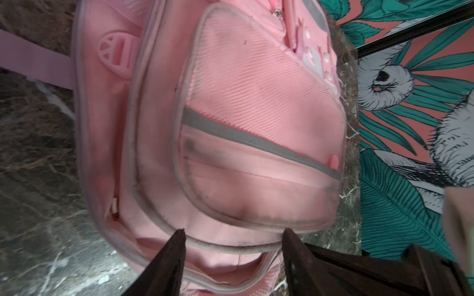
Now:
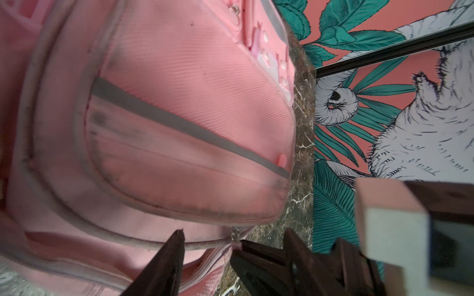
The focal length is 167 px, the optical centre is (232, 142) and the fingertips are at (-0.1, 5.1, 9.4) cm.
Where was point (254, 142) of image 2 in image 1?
[308, 146]
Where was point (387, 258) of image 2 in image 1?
out of view
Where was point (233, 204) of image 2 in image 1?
[297, 212]
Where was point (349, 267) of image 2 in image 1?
[432, 277]
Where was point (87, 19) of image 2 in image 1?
[166, 60]
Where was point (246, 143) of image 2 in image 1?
[302, 149]
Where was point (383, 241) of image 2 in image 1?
out of view
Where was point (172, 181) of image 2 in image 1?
[247, 194]
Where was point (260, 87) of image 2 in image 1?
[309, 89]
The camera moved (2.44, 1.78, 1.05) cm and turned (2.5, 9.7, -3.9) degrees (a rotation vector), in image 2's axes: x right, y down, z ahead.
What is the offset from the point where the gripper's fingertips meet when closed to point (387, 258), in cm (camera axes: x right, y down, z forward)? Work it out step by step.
In image 1: out of view, so can't triangulate
Depth ≈ 7.5 cm
Right of the camera ≈ 7.0 cm
Down from the camera ≈ 4.9 cm
From the fingertips = (right, down, depth) − fingertips = (7.0, 4.9, 7.5) − (-0.1, 5.1, 9.4) = (7.1, -0.2, -1.9) cm
Would closing now pinch that exact spot? no
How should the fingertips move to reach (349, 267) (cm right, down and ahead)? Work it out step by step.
In image 1: (432, 277)
Lens distortion: small
Corrected for the turn = (432, 277) rotated by (-2.5, -9.7, 3.9) degrees = (371, 277)
Shift in x = 371 − 349 = 22 px
Pixels from centre = 371 − 232 = 139 px
Depth = (focal length × move right − pixels from centre × move ahead) ÷ shift = (167 × 2.44 − 139 × 1.05) ÷ 22 = (407.48 − 145.95) ÷ 22 = 261.53 ÷ 22 = 11.9 cm
Right of the camera ≈ 8.4 cm
Down from the camera ≈ 8.4 cm
From the fingertips = (right, down, depth) − fingertips = (8.4, 8.4, 11.9) − (-0.1, 5.1, 9.4) = (8.5, 3.3, 2.5) cm
Would closing now pinch that exact spot? no
